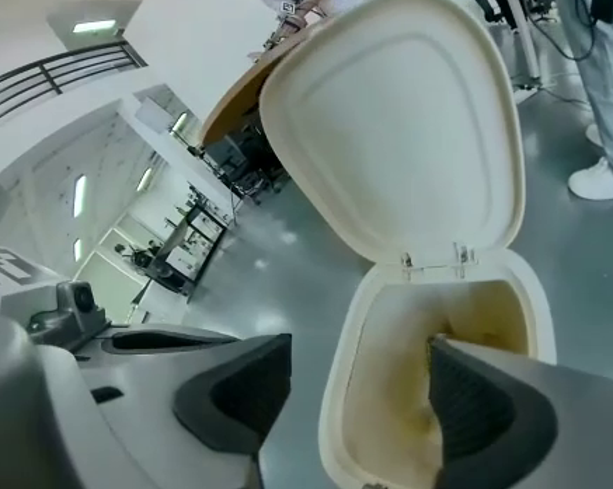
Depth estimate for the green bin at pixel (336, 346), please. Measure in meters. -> This photo doesn't show any green bin.
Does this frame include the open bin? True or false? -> true
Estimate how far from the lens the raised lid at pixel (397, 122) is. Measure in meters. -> Close to 0.125 meters.
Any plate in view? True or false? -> false
